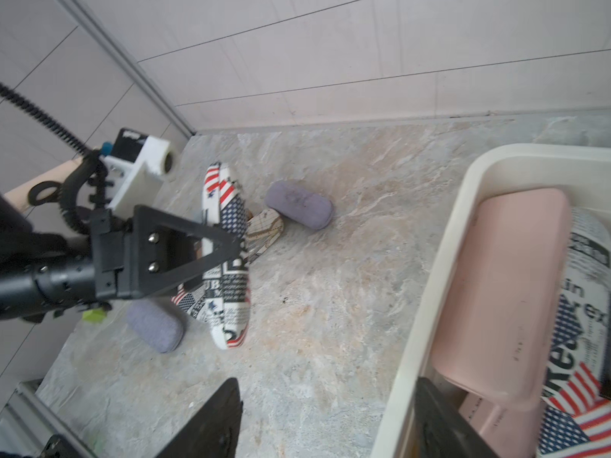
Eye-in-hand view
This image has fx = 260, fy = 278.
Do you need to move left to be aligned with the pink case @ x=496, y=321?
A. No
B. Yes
A.
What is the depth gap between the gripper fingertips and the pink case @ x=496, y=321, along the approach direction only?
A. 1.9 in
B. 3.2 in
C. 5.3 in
B.
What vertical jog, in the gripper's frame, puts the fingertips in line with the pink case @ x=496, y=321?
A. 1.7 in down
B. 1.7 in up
A.
